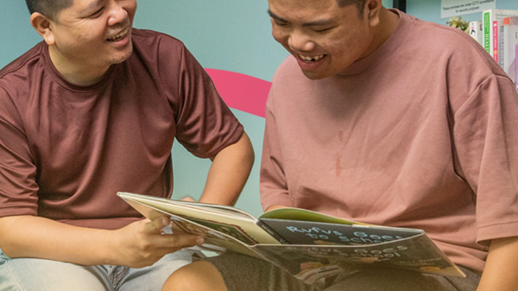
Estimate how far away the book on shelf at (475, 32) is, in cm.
143.8
